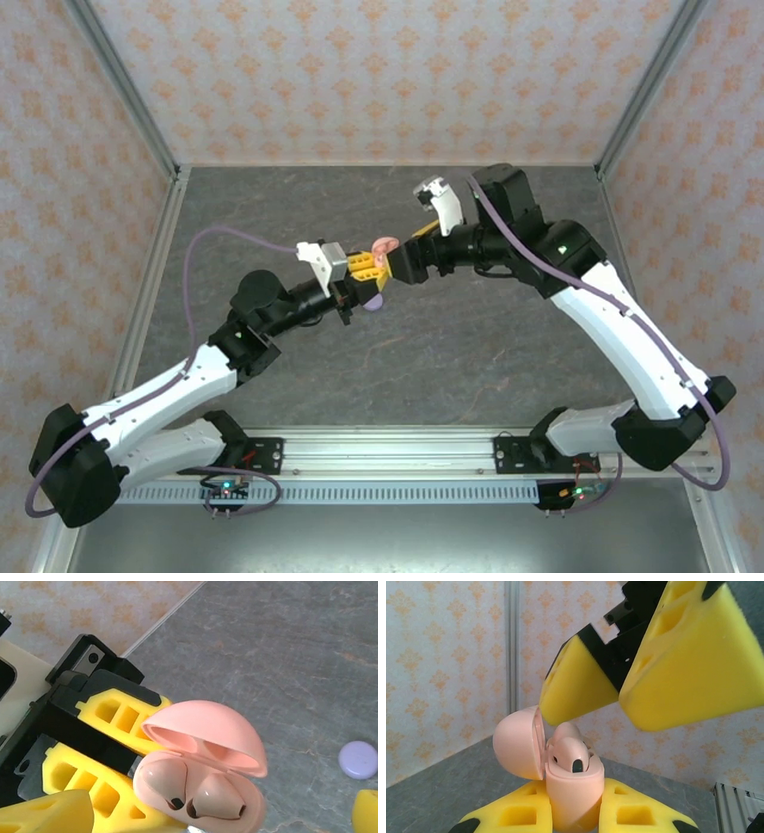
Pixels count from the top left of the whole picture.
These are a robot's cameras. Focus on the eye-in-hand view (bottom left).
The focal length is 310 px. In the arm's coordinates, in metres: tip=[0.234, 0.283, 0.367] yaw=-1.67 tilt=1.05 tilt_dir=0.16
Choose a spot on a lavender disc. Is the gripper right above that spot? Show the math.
Lavender disc: at (358, 760)
Going straight down, the gripper lands at: (228, 805)
Offset right in the picture ≈ 0.045 m
Offset up in the picture ≈ 0.104 m
Picture right, in the arm's axes = (cos(yaw), sin(yaw)) = (cos(-1.67), sin(-1.67)) = (-0.099, -0.995)
Picture up, in the arm's axes = (-sin(yaw), cos(yaw)) = (0.995, -0.099)
Move = offset right × picture right + offset up × picture up = 0.045 × (-0.099, -0.995) + 0.104 × (0.995, -0.099) = (0.099, -0.055) m
Target = tip + move = (0.234, 0.283) + (0.099, -0.055) = (0.333, 0.228) m
Distance to move = √(0.099² + (-0.055)²) = 0.113 m
Lined up (within 0.02 m)? 0.113 ≥ 0.02, so no
